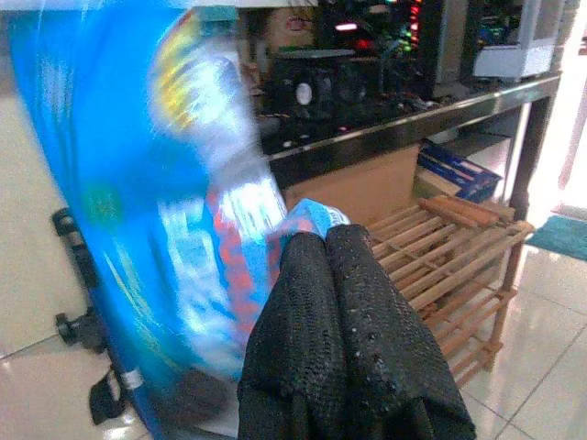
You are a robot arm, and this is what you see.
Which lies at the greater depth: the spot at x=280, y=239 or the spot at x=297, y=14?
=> Looks like the spot at x=297, y=14.
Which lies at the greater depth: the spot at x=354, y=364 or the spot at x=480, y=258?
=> Looks like the spot at x=480, y=258.
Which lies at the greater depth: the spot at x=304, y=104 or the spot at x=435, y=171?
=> Looks like the spot at x=435, y=171.
